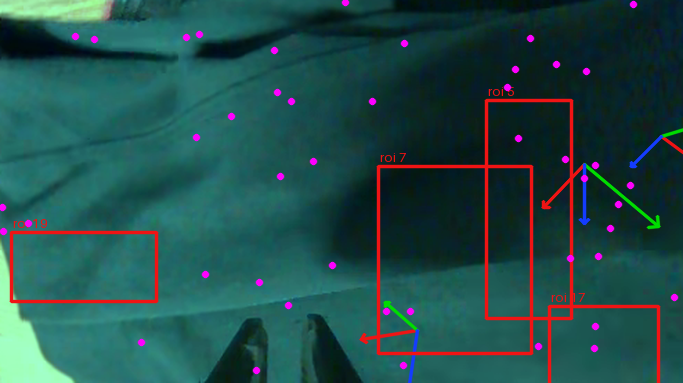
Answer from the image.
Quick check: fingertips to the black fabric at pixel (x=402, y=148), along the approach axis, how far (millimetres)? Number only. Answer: 40
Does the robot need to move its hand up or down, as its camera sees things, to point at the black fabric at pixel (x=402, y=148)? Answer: up
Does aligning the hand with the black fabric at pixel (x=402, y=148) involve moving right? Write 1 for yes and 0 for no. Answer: 1
